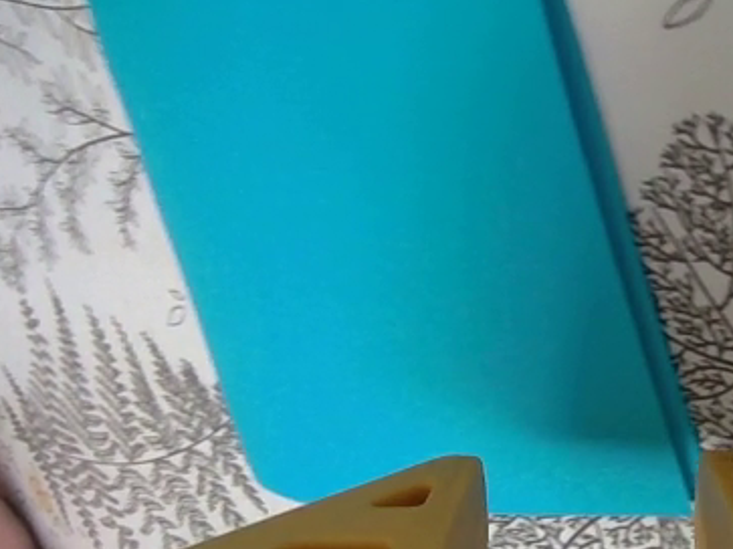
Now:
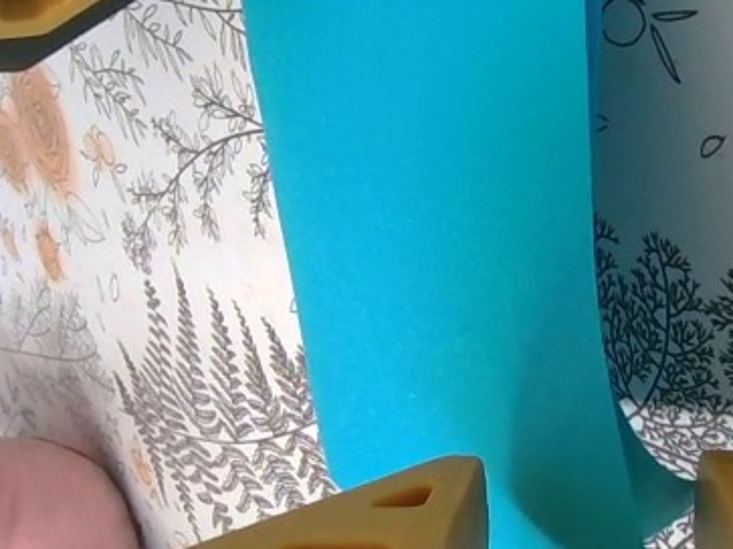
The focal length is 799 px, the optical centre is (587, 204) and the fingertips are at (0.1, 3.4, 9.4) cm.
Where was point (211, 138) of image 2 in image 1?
[68, 145]
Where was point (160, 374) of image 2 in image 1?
[48, 397]
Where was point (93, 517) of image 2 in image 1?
out of view
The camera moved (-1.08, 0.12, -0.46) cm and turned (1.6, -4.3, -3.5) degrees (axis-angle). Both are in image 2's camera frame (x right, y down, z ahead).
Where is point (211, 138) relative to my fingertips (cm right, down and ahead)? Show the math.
Match in image 1: (68, 145)
Lens distortion: small
Corrected for the turn = (68, 145) rotated by (-1.6, 4.3, 3.5) degrees = (154, 141)
Disparity in x = 154 - 211 = -57 px
Pixels from centre = 154 - 587 = -433 px
Depth = (focal length * move right - pixels from centre * move ahead) / disparity = (799 * (-1.08) - (-433) * (-0.46)) / (-57) = (-862.92 - 199.18) / (-57) = -1062.1 / (-57) = 18.6 cm
Right of the camera = (x - centre x) * depth / focal length = (211 - 587) * 18.6 / 799 = -8.8 cm
Down from the camera = (y - centre y) * depth / focal length = (138 - 204) * 18.6 / 799 = -1.5 cm
Offset = (right, down, depth) - fingertips = (-8.8, -1.5, 18.6) - (0.1, 3.4, 9.4) = (-8.9, -4.9, 9.2) cm
If I closed now, would that point be between the fingertips? no
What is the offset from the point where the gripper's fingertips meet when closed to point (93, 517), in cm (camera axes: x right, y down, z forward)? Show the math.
Match in image 1: out of view, so can't triangulate
Estimated depth: about 28.2 cm
Right of the camera: about -17.7 cm
Down from the camera: about 11.2 cm
Offset = (right, down, depth) - fingertips = (-17.7, 11.2, 28.2) - (0.1, 3.4, 9.4) = (-17.8, 7.8, 18.8) cm
If I closed now, would that point be between the fingertips? no
